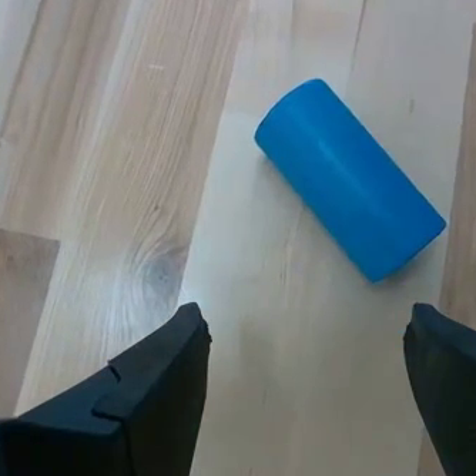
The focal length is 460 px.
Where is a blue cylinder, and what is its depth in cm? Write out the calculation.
Location: (351, 178)
Edge pixels: (278, 101), (412, 257)
Apparent span = √((412 − 278)² + (257 − 101)²) = 206 px
Real span ≈ 6.1 cm
Depth = focal length × real span / apparent span = 460 × 6.1 / 206 = 13.6 cm
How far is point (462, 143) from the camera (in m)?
0.17
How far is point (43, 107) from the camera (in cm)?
16.5
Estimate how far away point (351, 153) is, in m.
0.14
